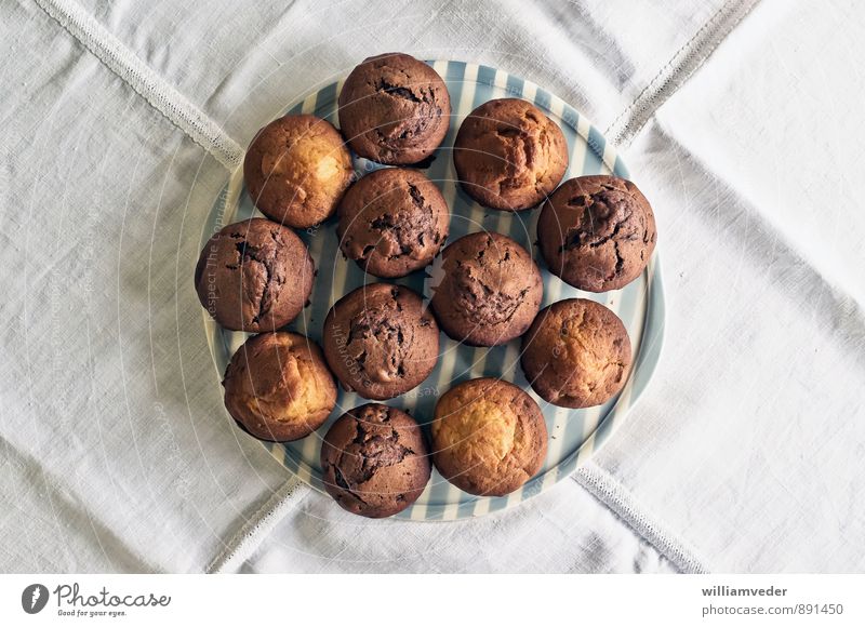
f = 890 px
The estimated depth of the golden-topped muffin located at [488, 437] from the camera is 51.7cm.
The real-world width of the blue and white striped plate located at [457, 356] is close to 28.5cm.
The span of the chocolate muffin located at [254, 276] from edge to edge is 6.9cm.
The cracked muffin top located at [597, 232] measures 7.0cm across.
